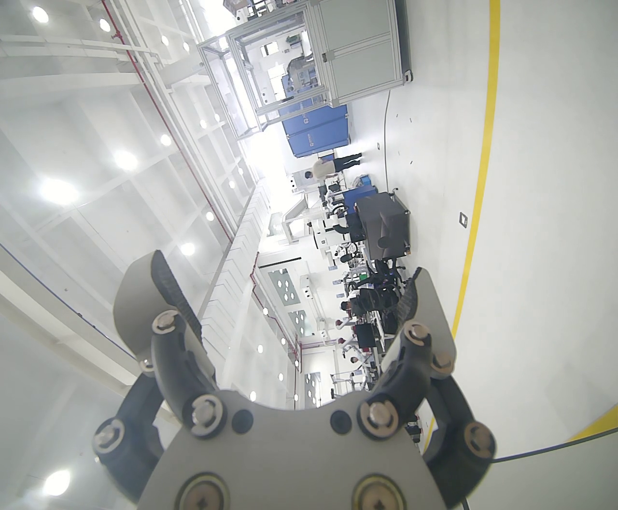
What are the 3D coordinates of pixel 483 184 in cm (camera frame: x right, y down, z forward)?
(115.7, -45.1, 137.6)

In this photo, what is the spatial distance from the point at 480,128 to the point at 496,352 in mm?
1475

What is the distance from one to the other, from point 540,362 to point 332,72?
8.099 feet

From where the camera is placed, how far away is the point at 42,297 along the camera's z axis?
2154 millimetres

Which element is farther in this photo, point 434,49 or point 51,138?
point 51,138

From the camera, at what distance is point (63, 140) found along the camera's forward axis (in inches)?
124.25

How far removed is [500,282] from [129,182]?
531.0 centimetres

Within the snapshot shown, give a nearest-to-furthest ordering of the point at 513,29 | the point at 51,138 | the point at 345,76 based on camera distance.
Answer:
the point at 513,29, the point at 345,76, the point at 51,138

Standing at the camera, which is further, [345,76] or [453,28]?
[345,76]

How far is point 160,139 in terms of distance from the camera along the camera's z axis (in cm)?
498.6

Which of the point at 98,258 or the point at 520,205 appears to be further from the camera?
the point at 98,258

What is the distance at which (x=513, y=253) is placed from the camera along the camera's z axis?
3.916ft

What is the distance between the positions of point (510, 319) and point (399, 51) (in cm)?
219.7

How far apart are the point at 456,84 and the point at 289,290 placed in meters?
6.431

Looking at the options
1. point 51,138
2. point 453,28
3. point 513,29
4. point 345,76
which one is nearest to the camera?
point 513,29

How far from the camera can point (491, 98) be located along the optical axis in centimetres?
111.2

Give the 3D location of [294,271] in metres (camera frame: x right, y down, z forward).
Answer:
(-0.042, 0.426, 7.067)

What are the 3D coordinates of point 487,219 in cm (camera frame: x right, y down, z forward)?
(120.3, -24.0, 140.2)

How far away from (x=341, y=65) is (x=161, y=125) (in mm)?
4824

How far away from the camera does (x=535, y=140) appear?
2.964ft

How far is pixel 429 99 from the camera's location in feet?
5.794

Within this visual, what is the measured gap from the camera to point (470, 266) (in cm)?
173.3

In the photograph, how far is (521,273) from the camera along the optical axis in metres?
1.148
